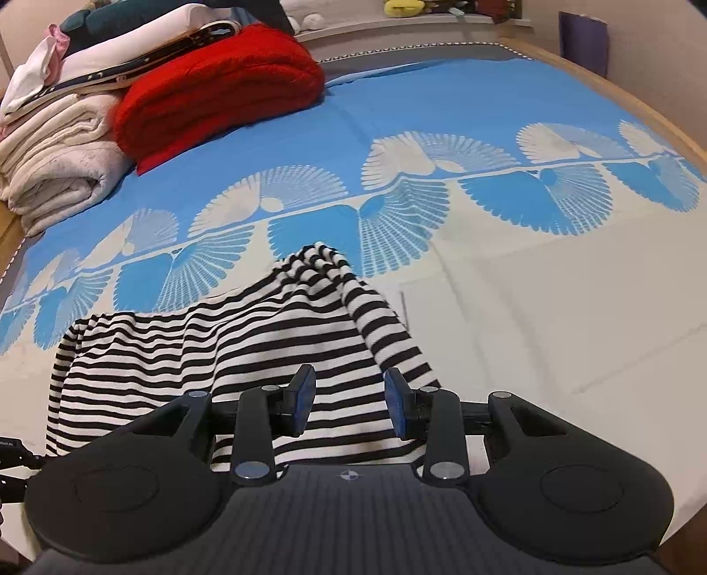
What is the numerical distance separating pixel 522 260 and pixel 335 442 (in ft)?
0.915

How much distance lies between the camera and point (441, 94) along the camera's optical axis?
66.3 cm

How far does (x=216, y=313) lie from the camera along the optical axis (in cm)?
32.9

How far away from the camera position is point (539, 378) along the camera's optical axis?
26.0cm

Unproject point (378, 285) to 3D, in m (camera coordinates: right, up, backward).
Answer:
(0.029, 0.012, -0.359)

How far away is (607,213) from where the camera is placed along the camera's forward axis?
35.9cm

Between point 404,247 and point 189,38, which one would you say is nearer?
point 404,247

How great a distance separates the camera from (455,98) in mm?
638

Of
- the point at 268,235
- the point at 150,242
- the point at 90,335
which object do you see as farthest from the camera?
the point at 150,242

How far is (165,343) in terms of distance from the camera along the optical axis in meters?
0.312

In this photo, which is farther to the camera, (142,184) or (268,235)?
(142,184)

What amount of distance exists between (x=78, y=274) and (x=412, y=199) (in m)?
0.650

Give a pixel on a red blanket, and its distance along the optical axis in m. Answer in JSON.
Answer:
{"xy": [217, 89], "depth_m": 0.628}

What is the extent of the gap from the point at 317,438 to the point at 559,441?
21.2 cm

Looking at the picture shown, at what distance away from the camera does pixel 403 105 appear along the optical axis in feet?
2.127

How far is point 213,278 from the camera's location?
1.387 ft

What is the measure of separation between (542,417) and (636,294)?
352 mm

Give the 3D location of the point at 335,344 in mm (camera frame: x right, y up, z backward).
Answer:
(-13, -41, -282)

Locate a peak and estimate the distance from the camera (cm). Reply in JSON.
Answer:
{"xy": [318, 257], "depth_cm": 29.8}
